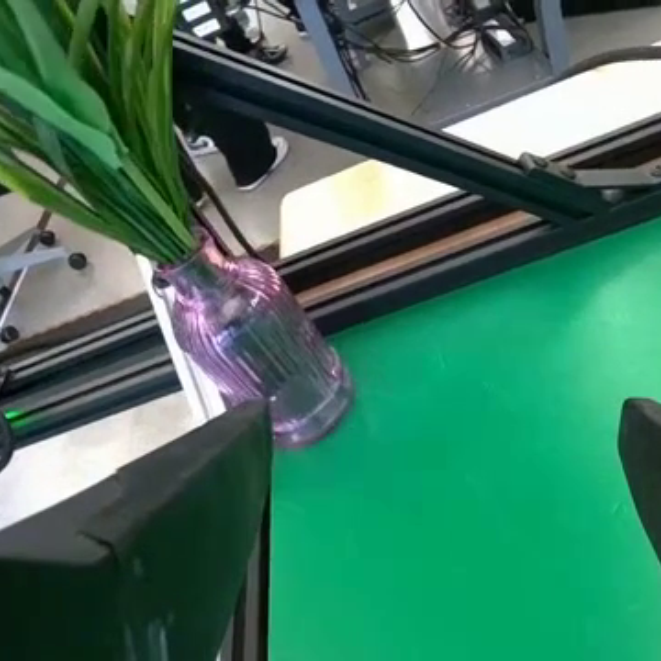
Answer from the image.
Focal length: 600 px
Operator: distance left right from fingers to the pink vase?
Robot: 7.8 cm left
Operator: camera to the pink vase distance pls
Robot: 29.8 cm
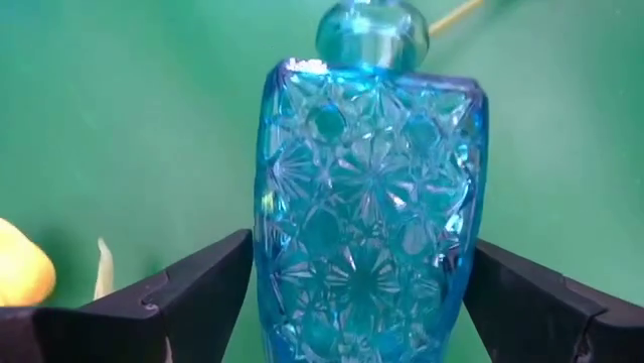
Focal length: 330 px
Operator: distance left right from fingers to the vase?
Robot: 0.2 cm right
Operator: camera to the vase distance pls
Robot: 9.5 cm
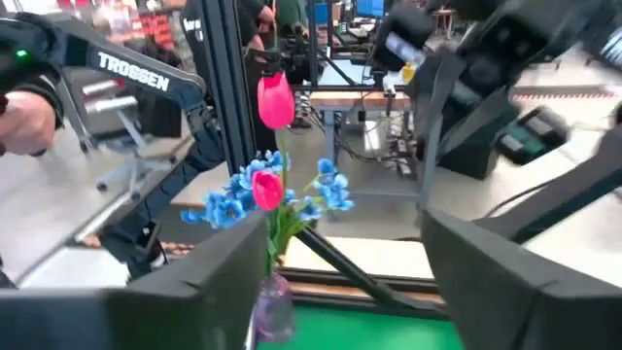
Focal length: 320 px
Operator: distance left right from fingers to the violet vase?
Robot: 6.5 cm left
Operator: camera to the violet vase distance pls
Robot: 47.7 cm
